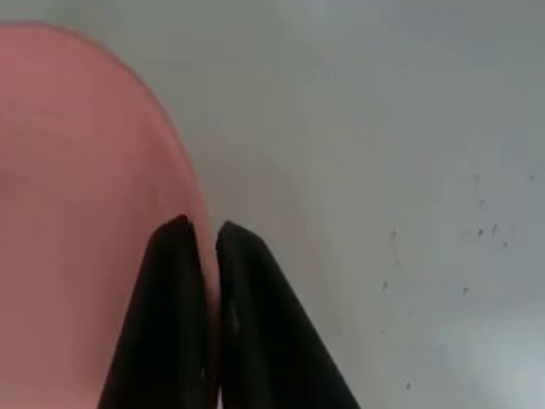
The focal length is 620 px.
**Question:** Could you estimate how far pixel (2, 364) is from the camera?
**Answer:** 143 mm

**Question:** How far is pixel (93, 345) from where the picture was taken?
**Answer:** 140 mm

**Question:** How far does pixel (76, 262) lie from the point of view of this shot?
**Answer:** 142 mm

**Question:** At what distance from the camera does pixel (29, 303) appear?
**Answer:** 144 mm

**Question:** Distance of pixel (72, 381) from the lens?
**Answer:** 140 mm

